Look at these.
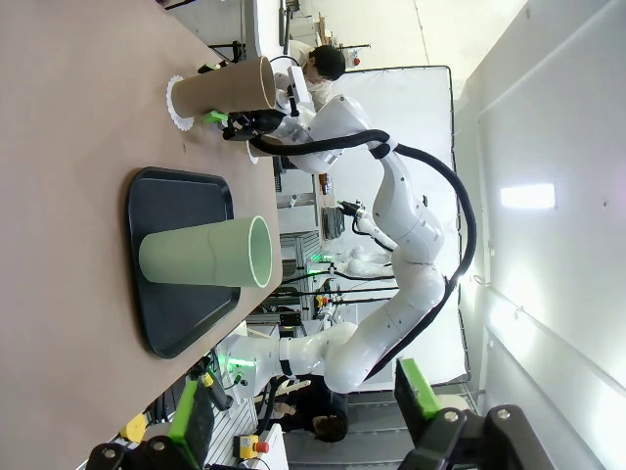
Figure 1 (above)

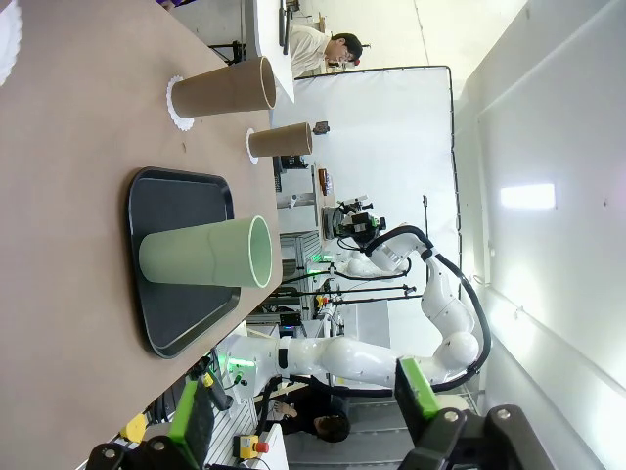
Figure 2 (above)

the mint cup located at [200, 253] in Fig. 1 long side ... 0.18 metres
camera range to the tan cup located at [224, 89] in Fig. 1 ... 0.49 metres
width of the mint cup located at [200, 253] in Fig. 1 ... 0.07 metres
